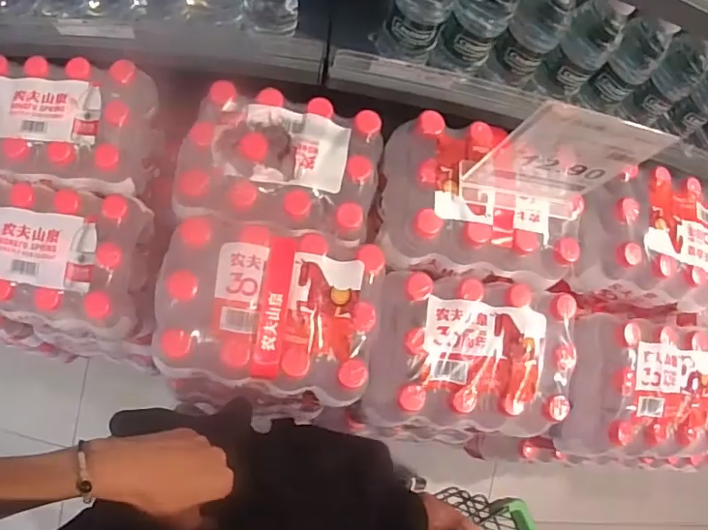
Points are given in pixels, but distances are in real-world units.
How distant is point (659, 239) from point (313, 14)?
20.54 inches

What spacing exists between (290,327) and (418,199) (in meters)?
0.212

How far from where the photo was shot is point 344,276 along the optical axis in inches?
24.17

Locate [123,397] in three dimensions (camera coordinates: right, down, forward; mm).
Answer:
(-618, 366, 1506)

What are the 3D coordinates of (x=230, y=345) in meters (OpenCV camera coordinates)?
(-0.122, 0.080, 0.578)

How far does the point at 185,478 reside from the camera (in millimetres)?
434

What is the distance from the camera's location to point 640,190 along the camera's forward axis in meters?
0.731

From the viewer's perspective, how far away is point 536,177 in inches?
27.08

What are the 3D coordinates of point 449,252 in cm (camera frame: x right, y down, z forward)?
(11.1, -1.5, 68.4)

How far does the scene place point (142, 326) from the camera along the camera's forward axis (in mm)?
750

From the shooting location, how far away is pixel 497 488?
1585 millimetres

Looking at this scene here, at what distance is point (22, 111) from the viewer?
24.72 inches

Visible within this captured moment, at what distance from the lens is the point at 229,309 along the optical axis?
0.581 metres

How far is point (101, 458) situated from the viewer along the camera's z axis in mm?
406
